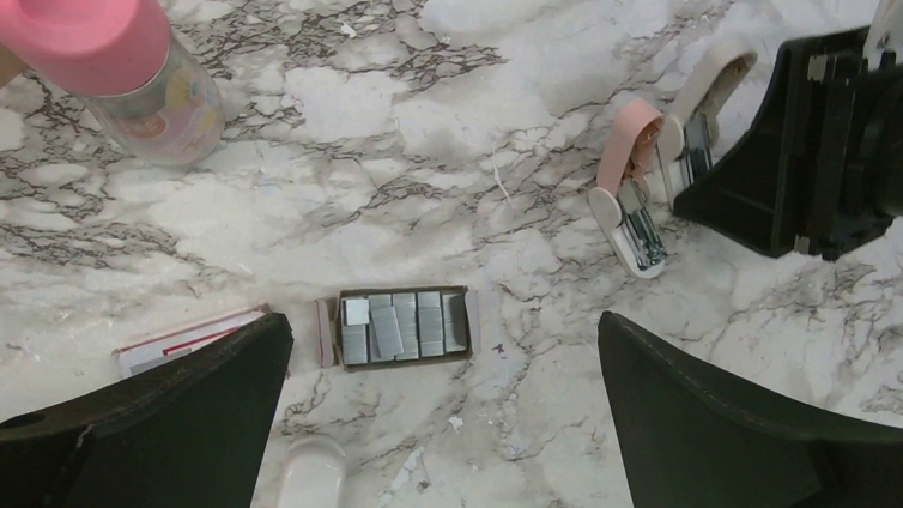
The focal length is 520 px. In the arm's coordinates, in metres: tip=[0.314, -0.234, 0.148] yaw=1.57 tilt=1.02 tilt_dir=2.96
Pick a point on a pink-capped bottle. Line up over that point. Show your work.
Pink-capped bottle: pixel (77, 17)
Where the gripper would land: (387, 324)
Offset right in the image: about -0.100 m
Offset up in the image: about 0.084 m
Image right, in the arm's axes = (cos(yaw), sin(yaw)) = (cos(1.57), sin(1.57)) = (0.001, 1.000)
Image up, in the arm's axes = (-sin(yaw), cos(yaw)) = (-1.000, 0.001)
Move = offset right * image right + offset up * image up = -0.100 * (0.001, 1.000) + 0.084 * (-1.000, 0.001) = (-0.084, -0.100) m
New position = tip + move = (0.314, -0.234) + (-0.084, -0.100) = (0.230, -0.334) m
Distance to move = sqrt((-0.084)^2 + (-0.100)^2) = 0.131 m
Lined up before the move (within 0.02 m)? 0.131 >= 0.02, so no
